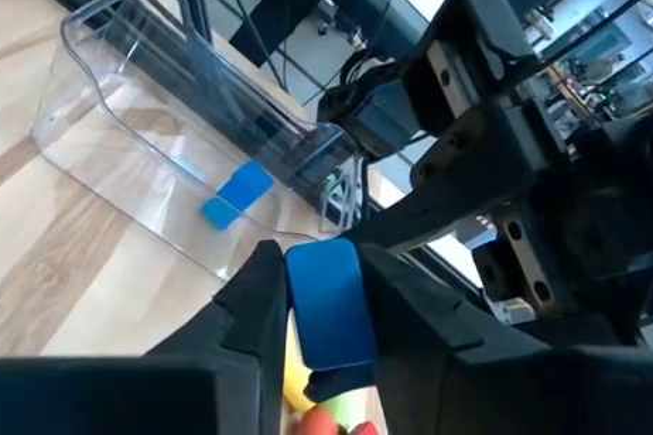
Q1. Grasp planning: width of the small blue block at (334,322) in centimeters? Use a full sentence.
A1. Edge to edge, the small blue block at (334,322) spans 1.5 cm.

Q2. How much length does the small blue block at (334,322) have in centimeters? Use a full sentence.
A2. The longest side of the small blue block at (334,322) is approximately 2.5 cm.

